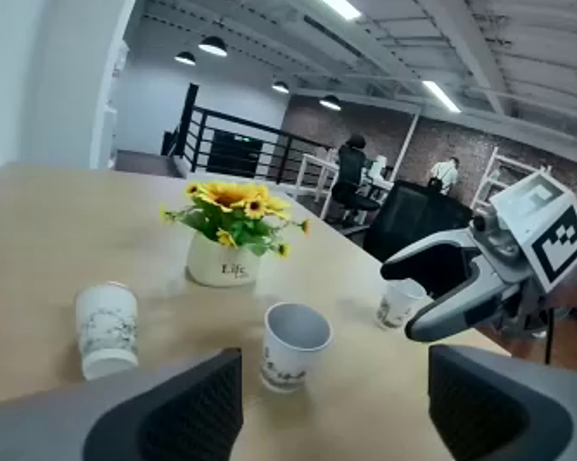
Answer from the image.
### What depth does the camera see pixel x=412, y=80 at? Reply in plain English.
Looking through the camera, pixel x=412, y=80 is about 375.1cm away.

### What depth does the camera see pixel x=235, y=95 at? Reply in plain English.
Looking through the camera, pixel x=235, y=95 is about 566.5cm away.

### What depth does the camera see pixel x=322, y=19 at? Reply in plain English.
Looking through the camera, pixel x=322, y=19 is about 306.9cm away.

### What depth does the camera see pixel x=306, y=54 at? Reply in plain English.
Looking through the camera, pixel x=306, y=54 is about 464.4cm away.

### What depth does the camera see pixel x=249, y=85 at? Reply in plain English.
Looking through the camera, pixel x=249, y=85 is about 567.4cm away.

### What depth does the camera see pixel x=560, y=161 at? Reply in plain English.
Looking through the camera, pixel x=560, y=161 is about 275.2cm away.

